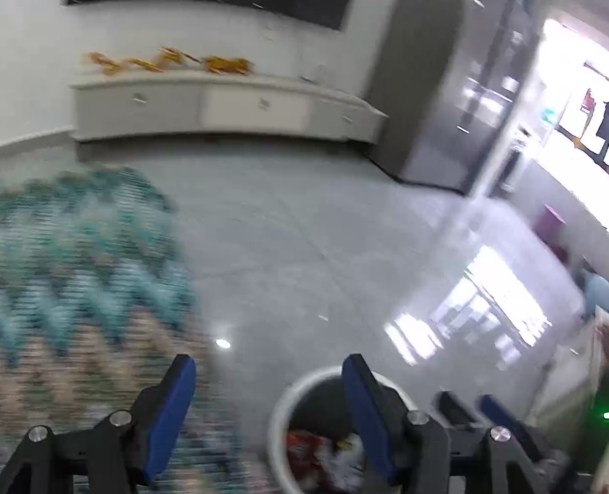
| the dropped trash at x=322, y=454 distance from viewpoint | 42.5 centimetres |
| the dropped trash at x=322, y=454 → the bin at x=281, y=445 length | 16.3 centimetres |
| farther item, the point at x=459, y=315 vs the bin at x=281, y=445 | the point at x=459, y=315 |
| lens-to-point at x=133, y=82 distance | 101.9 centimetres |
